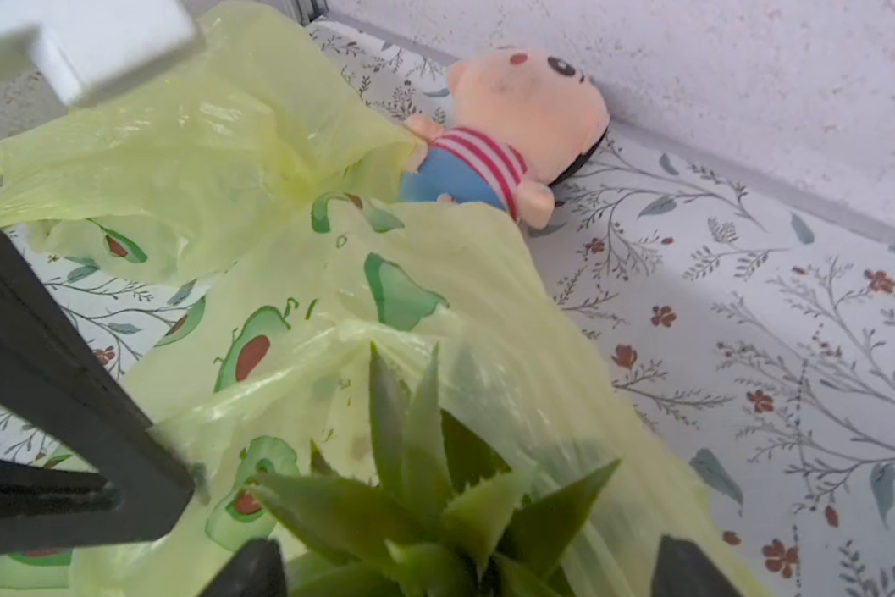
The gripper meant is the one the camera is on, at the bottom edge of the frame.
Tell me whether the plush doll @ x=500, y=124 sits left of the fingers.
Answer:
No.
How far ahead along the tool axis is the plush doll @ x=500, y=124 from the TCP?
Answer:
About 33.3 centimetres.
